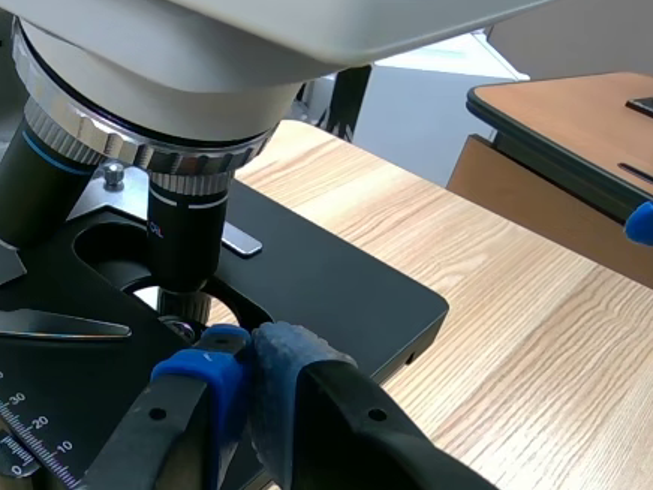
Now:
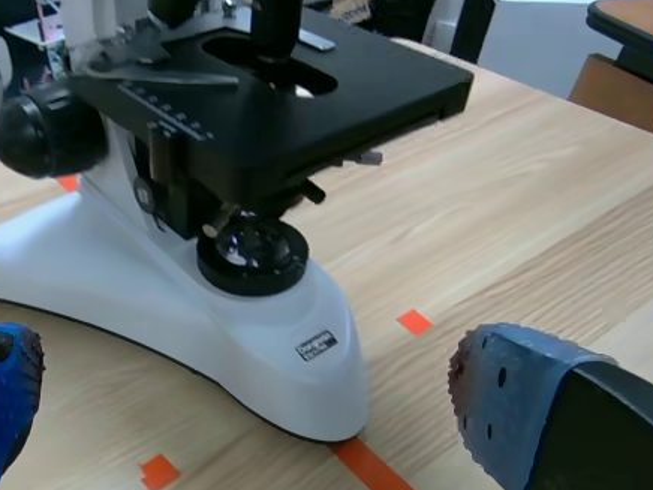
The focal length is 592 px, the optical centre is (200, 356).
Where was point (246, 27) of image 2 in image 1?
[140, 211]
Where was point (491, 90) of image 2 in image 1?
[392, 186]
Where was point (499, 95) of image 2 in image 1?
[401, 192]
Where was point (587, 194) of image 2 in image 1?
[503, 314]
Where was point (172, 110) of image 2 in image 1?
[27, 406]
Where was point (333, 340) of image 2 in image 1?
out of view
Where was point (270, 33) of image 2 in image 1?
[172, 267]
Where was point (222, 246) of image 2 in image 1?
hidden
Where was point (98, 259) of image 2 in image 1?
out of view
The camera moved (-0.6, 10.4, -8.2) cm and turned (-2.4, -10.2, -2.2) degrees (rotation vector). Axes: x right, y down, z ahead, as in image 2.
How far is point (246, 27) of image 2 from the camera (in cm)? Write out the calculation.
Match in image 1: (140, 211)
Lens distortion: small
Without the rotation = (140, 211) rotated by (2.4, 10.2, 2.2) degrees = (252, 184)
Shift in y = 184 − 27 = 157 px
Pixels from centre = 184 − 356 = -172 px
Depth = (focal length × move down − pixels from centre × move ahead) / shift = (592 × 10.4 − (-172) × (-8.2)) / 157 = (6156.8 − 1410.4) / 157 = 4746.4 / 157 = 30.2 cm
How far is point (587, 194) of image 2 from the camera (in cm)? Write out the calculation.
Match in image 1: (503, 314)
Lens distortion: too large to triangulate
Depth by eye ≈ 52.8 cm
